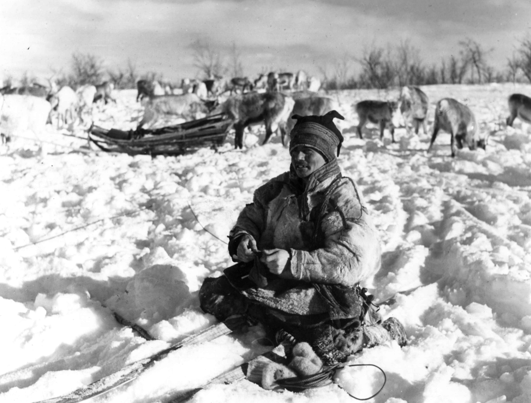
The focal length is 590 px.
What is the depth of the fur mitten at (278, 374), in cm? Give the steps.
Endpoints: (261, 375), (296, 375)
Physical size ≈ 17.7 cm
Apparent size = 296 - 261 = 35 px
Depth = focal length * physical size / apparent size = 590 * 17.7 / 35 = 298.4 cm
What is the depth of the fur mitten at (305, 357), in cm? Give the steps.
Endpoints: (305, 342), (305, 376)
Physical size ≈ 17.5 cm
Apparent size = 376 - 342 = 34 px
Depth = focal length * physical size / apparent size = 590 * 17.5 / 34 = 303.7 cm
